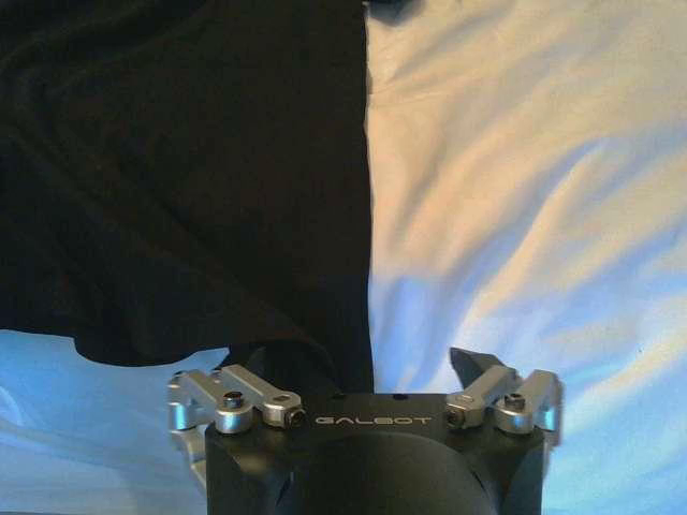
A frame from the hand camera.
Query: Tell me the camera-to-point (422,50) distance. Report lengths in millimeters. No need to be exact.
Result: 376 mm
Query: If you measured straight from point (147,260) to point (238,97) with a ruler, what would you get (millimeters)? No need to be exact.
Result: 154 mm
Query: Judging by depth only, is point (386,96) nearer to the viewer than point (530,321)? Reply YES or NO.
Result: NO
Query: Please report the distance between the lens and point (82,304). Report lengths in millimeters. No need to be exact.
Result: 235 mm
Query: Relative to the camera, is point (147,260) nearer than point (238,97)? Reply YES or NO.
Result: YES
